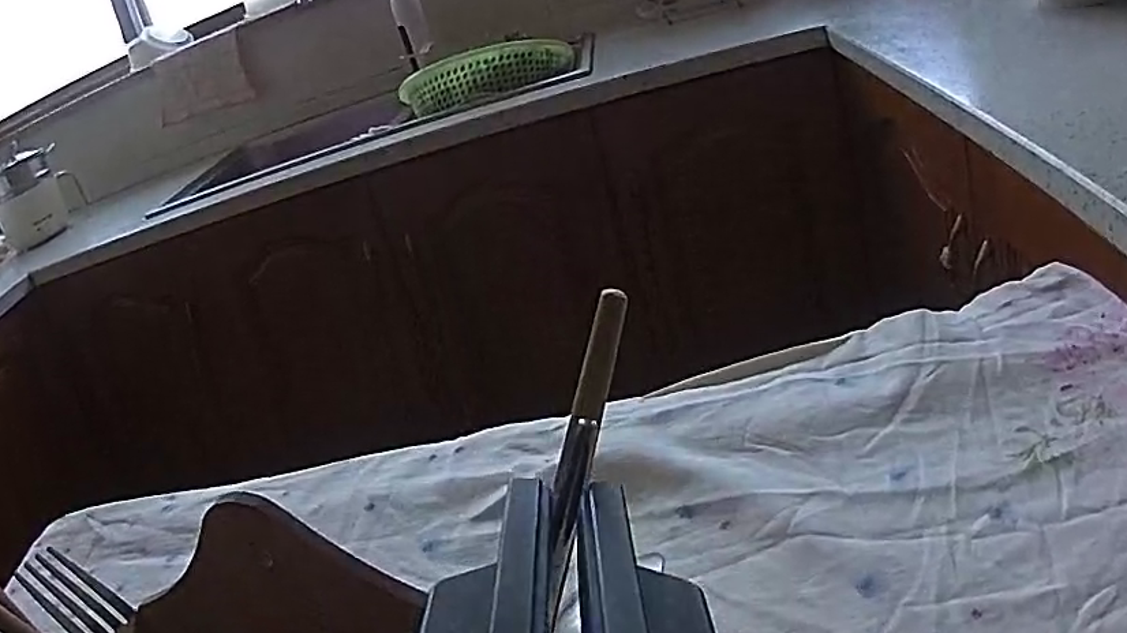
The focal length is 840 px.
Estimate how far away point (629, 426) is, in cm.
46.9
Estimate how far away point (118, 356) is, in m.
1.387
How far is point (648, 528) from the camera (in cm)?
40.3
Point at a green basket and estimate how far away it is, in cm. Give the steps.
Location: (501, 67)
Edges: (401, 99), (573, 46)
Span in pixels = sqrt((573 - 401)^2 + (99 - 46)^2) = 180 px
Physical span: about 28.9 cm
Depth = focal length * physical span / span in pixels = 840 * 28.9 / 180 = 134.9 cm
